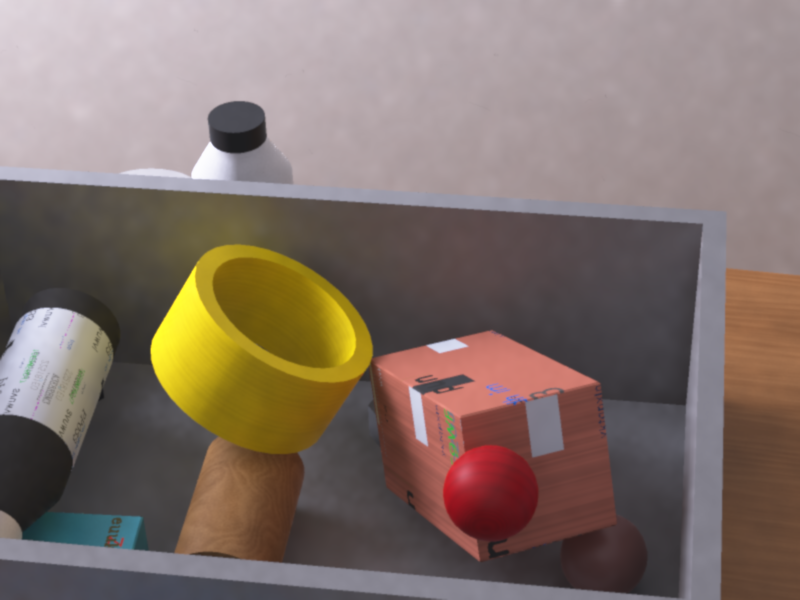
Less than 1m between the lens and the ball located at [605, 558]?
Yes
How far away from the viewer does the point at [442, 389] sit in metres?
Maybe 0.826m.
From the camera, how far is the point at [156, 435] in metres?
Depth: 0.949m.
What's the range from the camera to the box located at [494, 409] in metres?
About 0.788m from the camera.
